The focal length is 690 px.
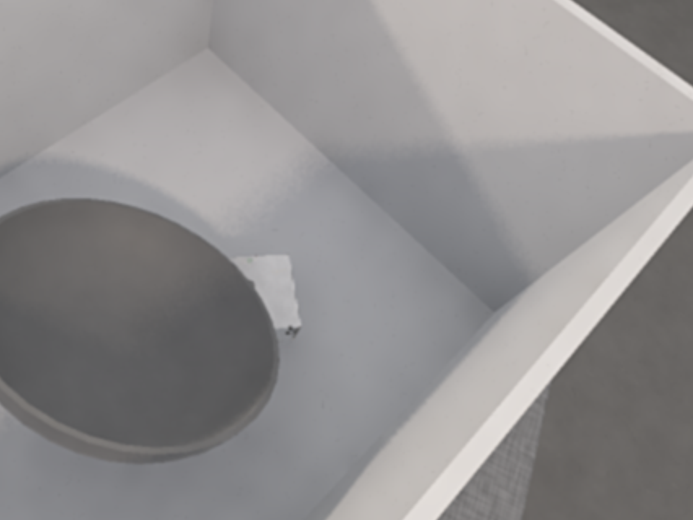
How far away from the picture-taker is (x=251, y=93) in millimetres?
515

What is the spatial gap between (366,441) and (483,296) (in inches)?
4.98

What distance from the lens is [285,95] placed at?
1.613 ft

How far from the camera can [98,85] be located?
0.443m

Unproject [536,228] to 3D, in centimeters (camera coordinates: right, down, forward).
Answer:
(10.4, -1.9, 41.1)

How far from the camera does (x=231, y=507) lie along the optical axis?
397mm

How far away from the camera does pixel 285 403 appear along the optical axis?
428 mm

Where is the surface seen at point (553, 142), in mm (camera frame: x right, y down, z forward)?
(101, -60, 361)

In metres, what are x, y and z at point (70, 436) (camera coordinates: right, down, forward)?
(-0.107, 0.069, 0.264)

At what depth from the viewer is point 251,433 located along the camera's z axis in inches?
16.37

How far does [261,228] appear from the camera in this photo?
0.471 m

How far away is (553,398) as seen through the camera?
4.180ft

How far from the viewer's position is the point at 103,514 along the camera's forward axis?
0.377 meters
